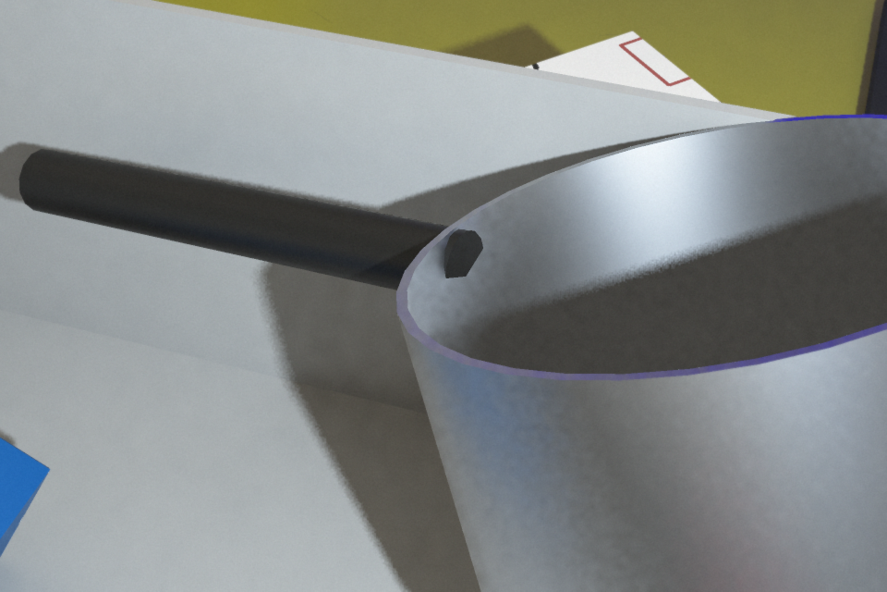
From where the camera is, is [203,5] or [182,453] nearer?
[182,453]

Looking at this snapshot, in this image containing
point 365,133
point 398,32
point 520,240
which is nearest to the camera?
point 520,240

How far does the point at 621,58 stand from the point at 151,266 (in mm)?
201

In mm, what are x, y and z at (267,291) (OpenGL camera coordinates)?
(-68, 2, -600)

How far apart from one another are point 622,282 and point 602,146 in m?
0.045

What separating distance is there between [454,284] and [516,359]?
39mm

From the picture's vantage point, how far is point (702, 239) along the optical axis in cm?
49.1

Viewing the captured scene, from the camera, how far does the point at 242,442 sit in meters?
0.605

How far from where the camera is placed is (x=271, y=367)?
0.629m

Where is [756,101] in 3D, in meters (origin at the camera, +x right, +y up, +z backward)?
(0.157, 0.097, -0.777)

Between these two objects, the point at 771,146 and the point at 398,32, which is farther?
the point at 398,32

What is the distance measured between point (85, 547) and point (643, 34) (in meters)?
0.419

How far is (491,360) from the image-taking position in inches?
18.36

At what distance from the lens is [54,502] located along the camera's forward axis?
0.583 meters

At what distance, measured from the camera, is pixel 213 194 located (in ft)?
1.613

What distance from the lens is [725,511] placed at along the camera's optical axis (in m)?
0.341

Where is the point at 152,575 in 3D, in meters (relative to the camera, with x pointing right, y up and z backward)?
(-0.104, -0.100, -0.557)

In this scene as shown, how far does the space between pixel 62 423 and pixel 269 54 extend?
18.5cm

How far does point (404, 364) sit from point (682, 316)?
0.138 meters

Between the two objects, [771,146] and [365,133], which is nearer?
[771,146]

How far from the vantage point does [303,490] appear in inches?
23.06

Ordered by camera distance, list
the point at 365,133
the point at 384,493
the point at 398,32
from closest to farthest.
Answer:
the point at 365,133, the point at 384,493, the point at 398,32

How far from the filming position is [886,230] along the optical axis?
0.466 m
